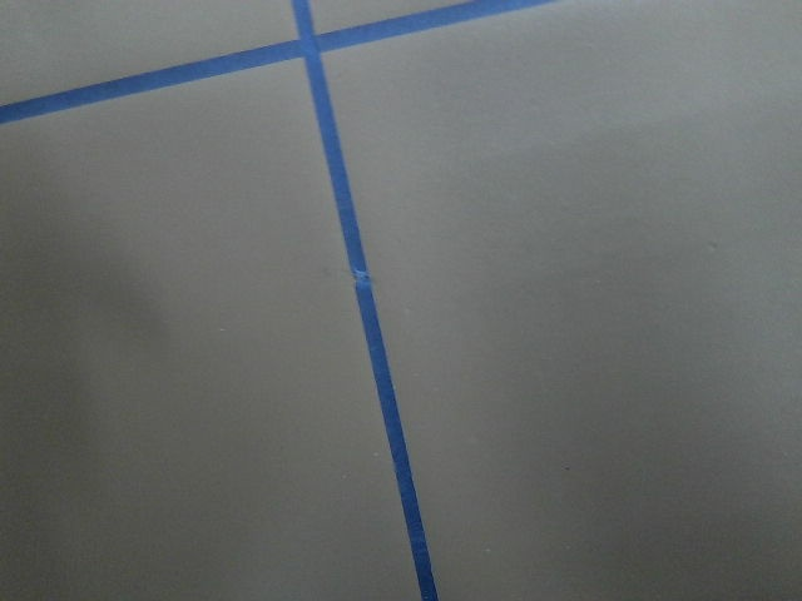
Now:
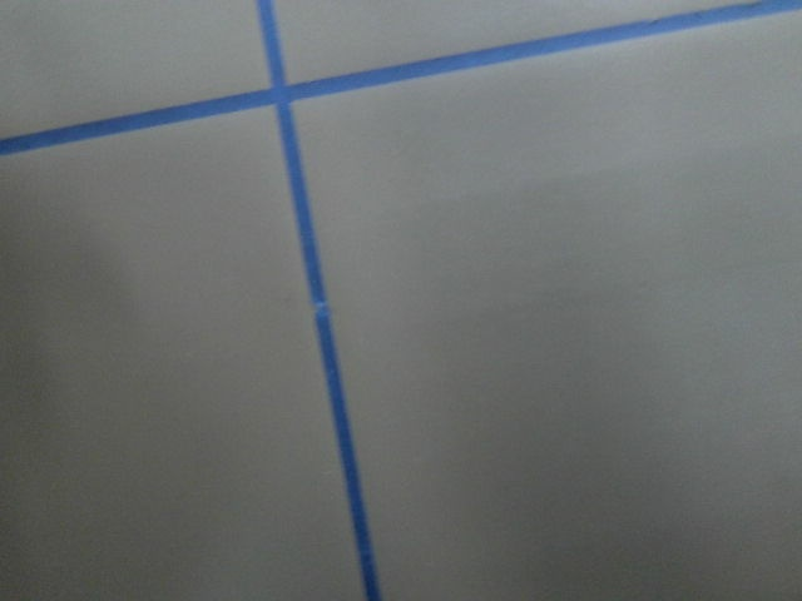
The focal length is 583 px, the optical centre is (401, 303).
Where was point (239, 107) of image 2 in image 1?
[266, 60]
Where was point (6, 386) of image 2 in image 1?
[26, 373]
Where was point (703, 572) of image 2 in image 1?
[783, 551]
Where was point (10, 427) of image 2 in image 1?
[32, 418]
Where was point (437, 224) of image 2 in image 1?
[486, 182]
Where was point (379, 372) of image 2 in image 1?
[426, 345]
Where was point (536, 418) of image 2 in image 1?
[599, 390]
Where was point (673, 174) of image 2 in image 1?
[742, 118]
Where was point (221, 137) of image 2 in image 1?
[247, 94]
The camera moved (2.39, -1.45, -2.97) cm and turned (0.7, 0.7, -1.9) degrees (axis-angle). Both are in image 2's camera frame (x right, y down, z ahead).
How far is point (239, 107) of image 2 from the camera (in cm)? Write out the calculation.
In image 1: (266, 60)
Lens distortion: small
With the camera's turn undone = (266, 60) rotated by (-0.7, -0.7, 1.9) degrees = (267, 63)
Shift in y = 63 − 107 = -44 px
Pixels from centre = 63 − 303 = -240 px
Depth = (focal length × move down − pixels from centre × move ahead) ÷ shift = (583 × (-1.45) − (-240) × (-2.97)) ÷ (-44) = (-845.35 − 712.8) ÷ (-44) = -1558.15 ÷ (-44) = 35.4 cm
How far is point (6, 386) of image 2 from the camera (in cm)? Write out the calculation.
In image 1: (26, 373)
Lens distortion: small
With the camera's turn undone = (26, 373) rotated by (-0.7, -0.7, 1.9) degrees = (13, 368)
Shift in y = 368 − 386 = -18 px
Pixels from centre = 368 − 303 = 65 px
Depth = (focal length × move down − pixels from centre × move ahead) ÷ shift = (583 × (-1.45) − 65 × (-2.97)) ÷ (-18) = (-845.35 − (-193.05)) ÷ (-18) = -652.3 ÷ (-18) = 36.2 cm
